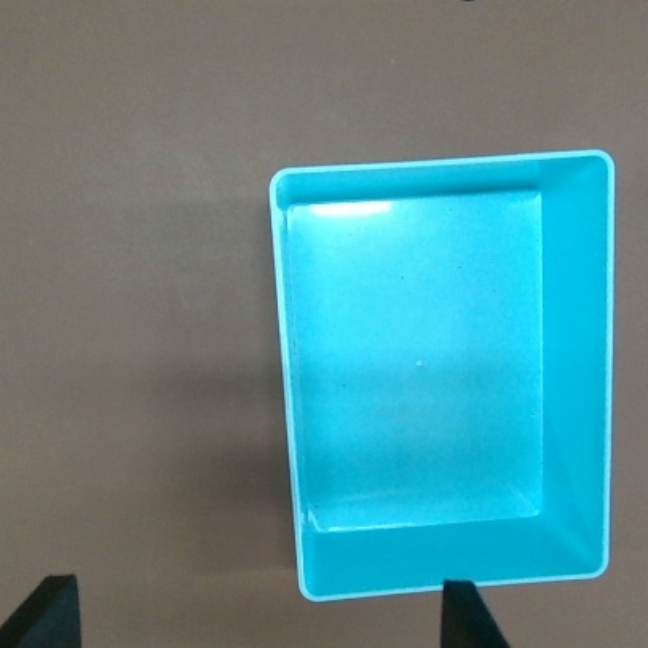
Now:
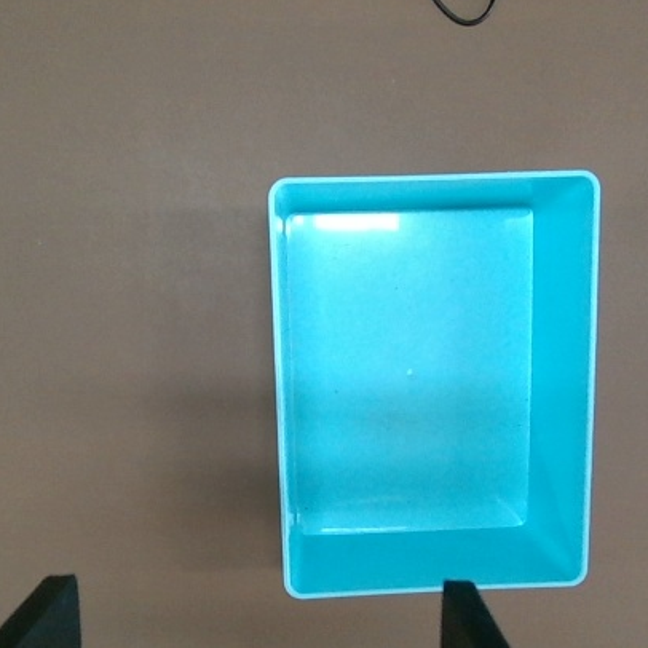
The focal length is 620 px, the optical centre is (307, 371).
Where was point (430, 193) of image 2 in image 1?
[435, 178]
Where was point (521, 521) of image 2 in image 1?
[537, 511]
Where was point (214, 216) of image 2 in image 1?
[212, 209]
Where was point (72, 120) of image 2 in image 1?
[61, 114]
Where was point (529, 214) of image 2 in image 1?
[537, 197]
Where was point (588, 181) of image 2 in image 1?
[601, 160]
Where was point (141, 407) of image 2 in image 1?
[144, 409]
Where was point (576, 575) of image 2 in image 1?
[597, 566]
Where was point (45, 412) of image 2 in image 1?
[45, 417]
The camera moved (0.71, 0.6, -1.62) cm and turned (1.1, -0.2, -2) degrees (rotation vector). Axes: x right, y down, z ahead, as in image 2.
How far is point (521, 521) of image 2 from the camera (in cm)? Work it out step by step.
Match in image 1: (537, 511)
Lens distortion: small
With the camera's turn undone = (537, 511) rotated by (-1.1, 0.2, 2) degrees = (535, 532)
Parallax in x = 535 - 521 = 14 px
Pixels from centre = 535 - 307 = 228 px
Depth = (focal length * move right - pixels from centre * move ahead) / parallax = (620 * 0.71 - 228 * (-1.62)) / 14 = (440.2 - (-369.36)) / 14 = 809.56 / 14 = 57.8 cm
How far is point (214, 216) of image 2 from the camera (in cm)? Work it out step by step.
Match in image 1: (212, 209)
Lens distortion: small
With the camera's turn undone = (212, 209) rotated by (-1.1, 0.2, 2) degrees = (220, 219)
Parallax in x = 220 - 214 = 6 px, too small to triangulate
Depth ~ 54.1 cm
